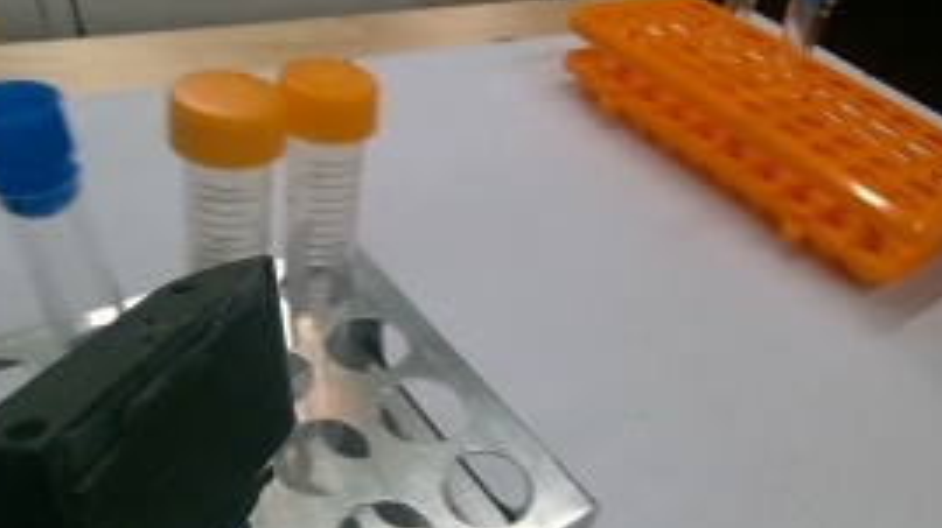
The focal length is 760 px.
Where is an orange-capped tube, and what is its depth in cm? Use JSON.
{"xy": [330, 89], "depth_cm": 15.5}
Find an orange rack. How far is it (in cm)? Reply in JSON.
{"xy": [873, 187], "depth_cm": 35.8}
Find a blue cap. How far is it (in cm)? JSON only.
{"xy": [5, 113], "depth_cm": 12.4}
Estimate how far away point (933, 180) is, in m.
0.38
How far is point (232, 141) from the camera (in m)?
0.14
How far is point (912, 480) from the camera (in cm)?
28.4
